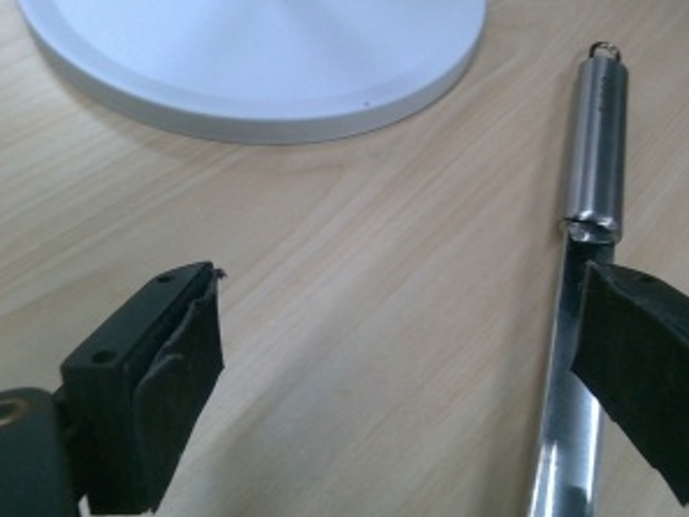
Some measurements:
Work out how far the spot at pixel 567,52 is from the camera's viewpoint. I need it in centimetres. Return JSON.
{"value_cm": 24.1}
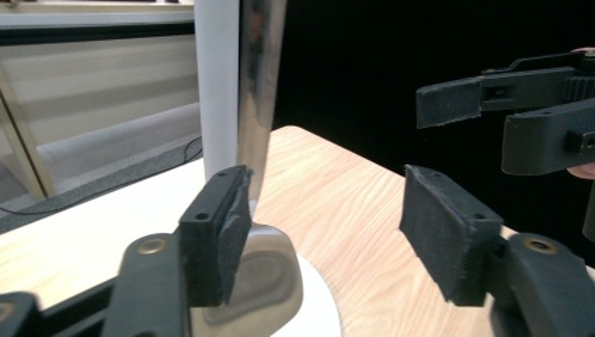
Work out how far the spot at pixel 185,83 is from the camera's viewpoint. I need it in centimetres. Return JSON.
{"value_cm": 158.6}
